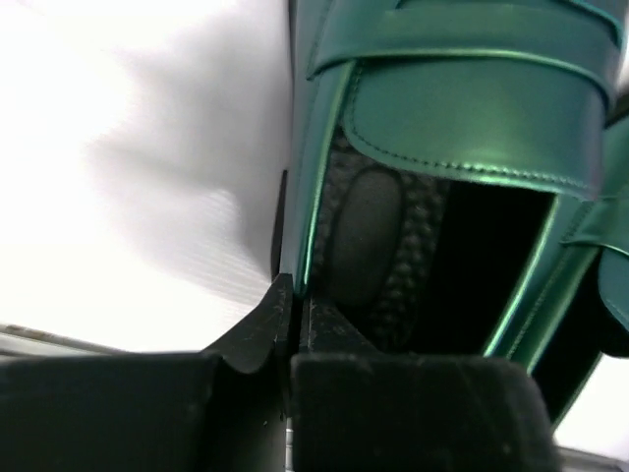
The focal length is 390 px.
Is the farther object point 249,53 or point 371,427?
point 249,53

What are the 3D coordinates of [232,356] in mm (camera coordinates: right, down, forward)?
(-16, 22, 74)

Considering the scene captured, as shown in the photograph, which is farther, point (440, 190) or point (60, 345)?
point (60, 345)

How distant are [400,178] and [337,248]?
0.041 metres

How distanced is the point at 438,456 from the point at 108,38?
0.169 m

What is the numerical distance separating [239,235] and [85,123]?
82mm

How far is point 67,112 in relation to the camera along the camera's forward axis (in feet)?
0.487

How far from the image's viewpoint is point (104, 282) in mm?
187

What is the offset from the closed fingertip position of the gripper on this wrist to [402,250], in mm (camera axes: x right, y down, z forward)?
(44, -12, 23)

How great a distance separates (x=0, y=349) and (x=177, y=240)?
10.1 centimetres

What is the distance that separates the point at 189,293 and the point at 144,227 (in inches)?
1.74

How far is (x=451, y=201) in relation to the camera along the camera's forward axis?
169mm

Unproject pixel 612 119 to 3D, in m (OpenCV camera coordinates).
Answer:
(0.166, -0.068, 0.214)

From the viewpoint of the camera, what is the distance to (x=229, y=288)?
0.211 metres

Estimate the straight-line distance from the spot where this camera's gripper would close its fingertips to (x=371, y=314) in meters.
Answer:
0.042

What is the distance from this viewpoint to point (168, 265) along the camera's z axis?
0.193m

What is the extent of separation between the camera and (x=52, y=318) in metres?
0.188

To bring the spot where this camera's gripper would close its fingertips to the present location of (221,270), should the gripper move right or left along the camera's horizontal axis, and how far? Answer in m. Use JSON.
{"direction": "left", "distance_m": 0.045}

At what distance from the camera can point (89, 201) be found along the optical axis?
16.7cm

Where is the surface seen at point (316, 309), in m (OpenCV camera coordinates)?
(0.000, 0.018, 0.105)

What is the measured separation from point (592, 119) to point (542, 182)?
0.025 meters

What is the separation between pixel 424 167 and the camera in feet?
0.331

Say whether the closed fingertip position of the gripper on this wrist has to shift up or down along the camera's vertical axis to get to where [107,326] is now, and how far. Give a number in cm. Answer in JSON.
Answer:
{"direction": "down", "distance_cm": 2.8}

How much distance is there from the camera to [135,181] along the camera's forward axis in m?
0.169

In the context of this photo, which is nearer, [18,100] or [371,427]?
[371,427]

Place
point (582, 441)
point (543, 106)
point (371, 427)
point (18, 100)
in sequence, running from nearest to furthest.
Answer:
point (371, 427) < point (543, 106) < point (18, 100) < point (582, 441)

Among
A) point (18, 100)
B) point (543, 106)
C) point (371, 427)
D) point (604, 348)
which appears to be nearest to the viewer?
point (371, 427)
